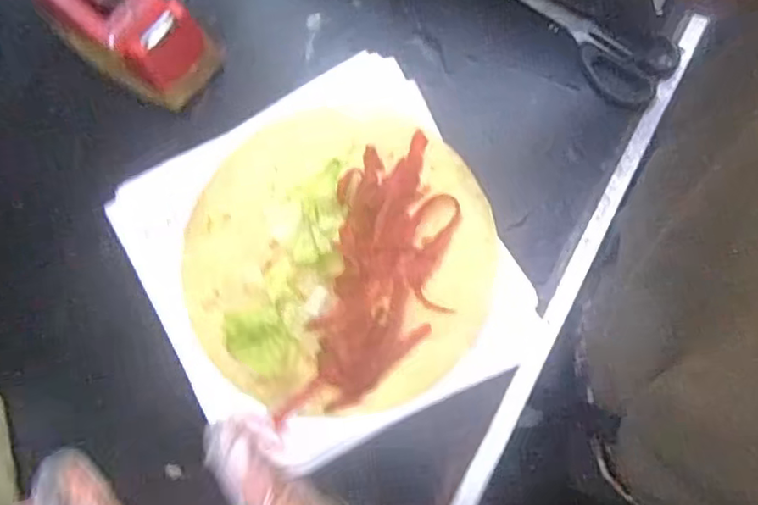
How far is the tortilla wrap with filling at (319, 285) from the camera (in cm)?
48.9
